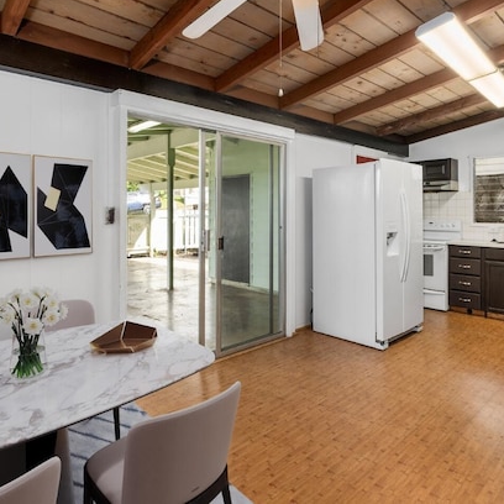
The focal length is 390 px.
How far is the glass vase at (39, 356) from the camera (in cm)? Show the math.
Edge pixels: (15, 336), (15, 378)
Physical size ≈ 16.1 cm
Size in pixels = 378 − 336 = 42 px
Depth = focal length × physical size / size in pixels = 390 × 16.1 / 42 = 149.5 cm
